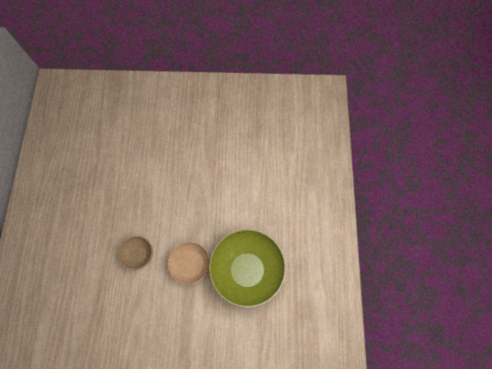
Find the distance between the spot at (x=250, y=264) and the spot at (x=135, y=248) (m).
approximately 0.30 m
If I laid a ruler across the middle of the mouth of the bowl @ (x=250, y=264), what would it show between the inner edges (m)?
approximately 0.17 m
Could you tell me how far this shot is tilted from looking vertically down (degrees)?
approximately 18°
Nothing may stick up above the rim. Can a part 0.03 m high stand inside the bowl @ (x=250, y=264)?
yep
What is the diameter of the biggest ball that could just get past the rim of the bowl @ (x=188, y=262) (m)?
approximately 0.10 m
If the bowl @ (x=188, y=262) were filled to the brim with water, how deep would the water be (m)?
approximately 0.03 m
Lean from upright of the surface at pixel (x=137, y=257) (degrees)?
approximately 88°
